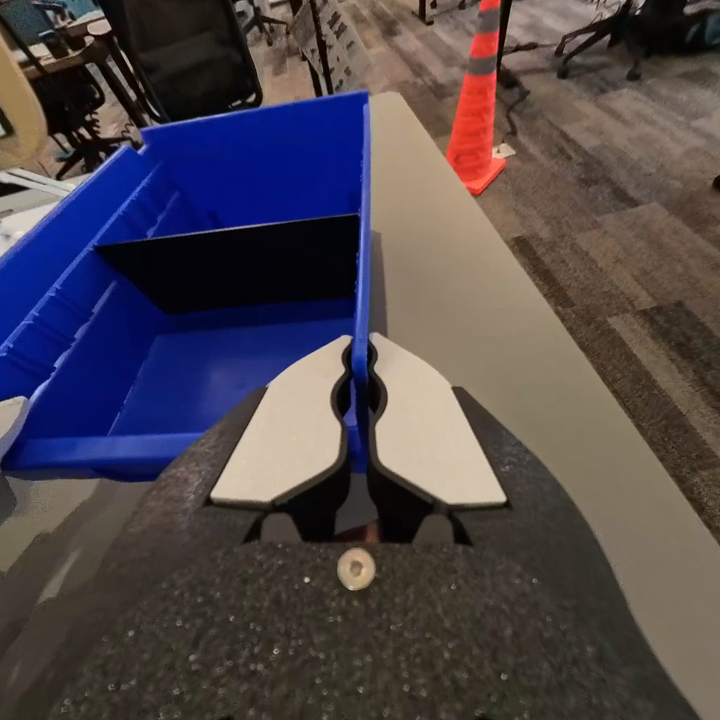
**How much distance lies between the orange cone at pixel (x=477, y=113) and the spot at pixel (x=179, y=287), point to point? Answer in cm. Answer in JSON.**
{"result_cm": 161.7}

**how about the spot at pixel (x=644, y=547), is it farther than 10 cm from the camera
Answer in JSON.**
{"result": true}

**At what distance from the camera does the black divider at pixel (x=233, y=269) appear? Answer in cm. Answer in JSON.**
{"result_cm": 23.1}

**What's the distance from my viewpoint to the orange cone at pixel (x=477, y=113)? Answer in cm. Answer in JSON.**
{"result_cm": 131.6}

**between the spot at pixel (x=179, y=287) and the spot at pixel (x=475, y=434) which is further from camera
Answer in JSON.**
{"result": "spot at pixel (x=179, y=287)"}

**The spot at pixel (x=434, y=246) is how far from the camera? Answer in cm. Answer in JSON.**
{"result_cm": 30.8}

